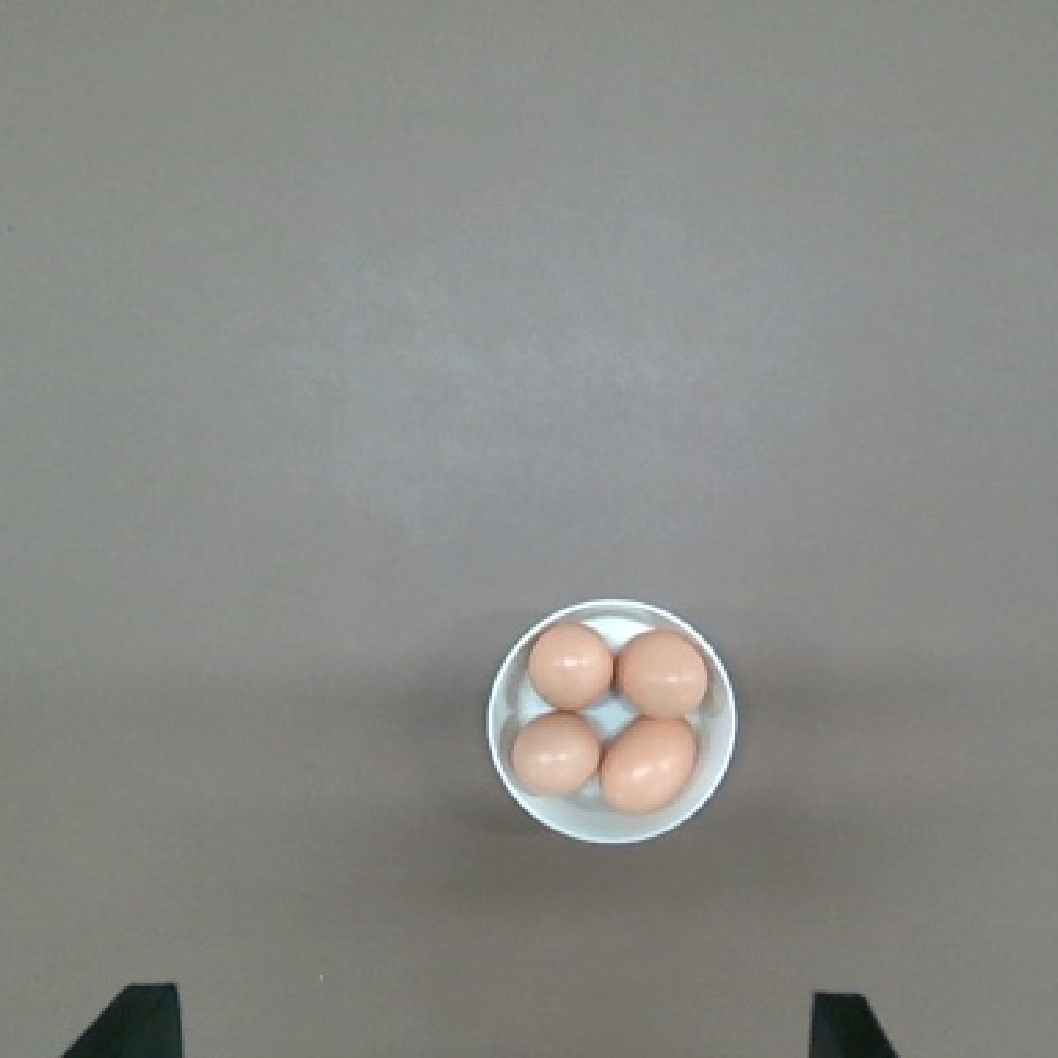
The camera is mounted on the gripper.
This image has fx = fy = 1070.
Prompt: What is the larger object in real life, the bowl at (578, 816) or the brown egg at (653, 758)?
Response: The bowl

Prompt: Express, in the camera's frame, the shift needed to bring the brown egg at (653, 758) to the location of the bowl at (578, 816): left/right, up/down, forward/back. Use inches.
Response: Left: 1.4 in, down: 1.2 in and forward: 0.6 in

